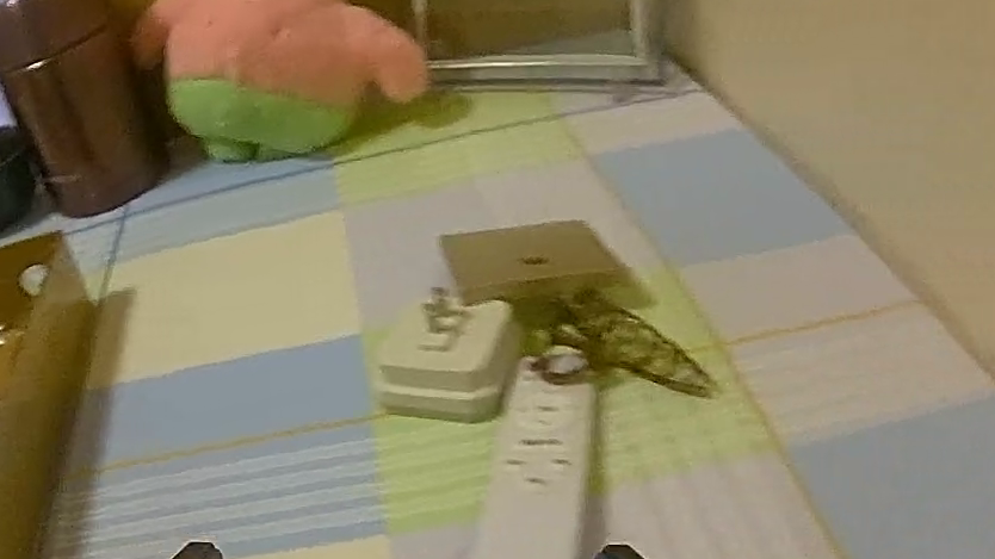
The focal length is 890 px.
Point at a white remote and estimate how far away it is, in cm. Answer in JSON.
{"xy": [526, 553], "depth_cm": 32.5}
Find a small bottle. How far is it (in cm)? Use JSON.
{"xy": [55, 42], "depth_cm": 61.3}
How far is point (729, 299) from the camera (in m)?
0.44
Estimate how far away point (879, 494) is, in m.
0.33
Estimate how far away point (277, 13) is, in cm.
60.9
